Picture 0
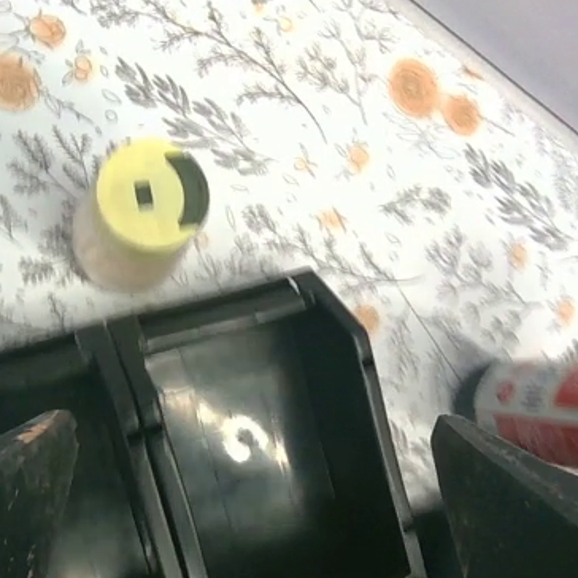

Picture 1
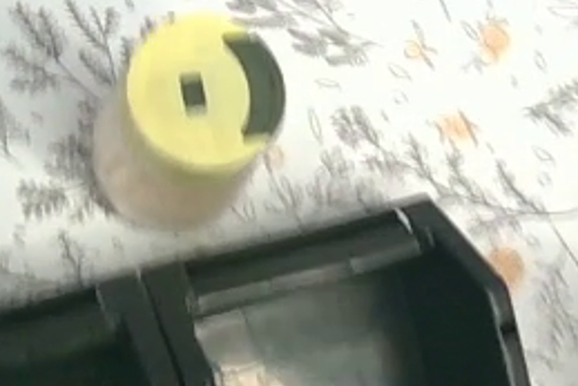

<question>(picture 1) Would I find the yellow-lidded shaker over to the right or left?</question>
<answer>left</answer>
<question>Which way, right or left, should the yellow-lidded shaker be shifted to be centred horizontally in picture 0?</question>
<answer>right</answer>
